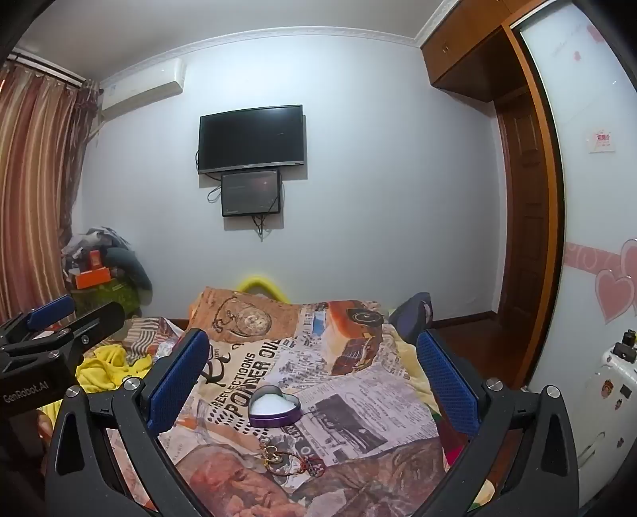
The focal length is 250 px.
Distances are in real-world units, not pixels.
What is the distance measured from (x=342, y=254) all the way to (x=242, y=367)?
122.6 centimetres

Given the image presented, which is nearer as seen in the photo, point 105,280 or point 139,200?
point 105,280

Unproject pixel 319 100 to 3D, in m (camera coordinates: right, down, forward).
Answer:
(0.062, -1.144, 1.464)

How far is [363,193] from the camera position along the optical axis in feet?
5.246

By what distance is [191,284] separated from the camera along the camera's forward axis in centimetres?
166.5

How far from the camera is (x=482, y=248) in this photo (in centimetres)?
170.7

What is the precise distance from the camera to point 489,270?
1.749m

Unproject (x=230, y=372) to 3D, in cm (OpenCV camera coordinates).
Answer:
(-19.0, 26.1, 52.2)

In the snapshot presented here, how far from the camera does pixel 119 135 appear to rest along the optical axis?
1.401m

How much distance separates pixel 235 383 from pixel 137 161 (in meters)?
1.879

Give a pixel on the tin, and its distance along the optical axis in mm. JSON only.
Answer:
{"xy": [275, 410], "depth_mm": 395}

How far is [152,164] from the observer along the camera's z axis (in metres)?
1.483

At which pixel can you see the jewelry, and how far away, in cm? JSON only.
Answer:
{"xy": [291, 461], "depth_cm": 28.3}

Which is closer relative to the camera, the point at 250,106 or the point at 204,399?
the point at 204,399

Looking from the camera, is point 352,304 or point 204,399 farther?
point 352,304

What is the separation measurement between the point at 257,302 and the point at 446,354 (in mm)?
964

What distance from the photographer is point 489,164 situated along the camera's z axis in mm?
1577

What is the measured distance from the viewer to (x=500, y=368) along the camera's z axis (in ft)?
3.821

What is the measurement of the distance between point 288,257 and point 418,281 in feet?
3.212
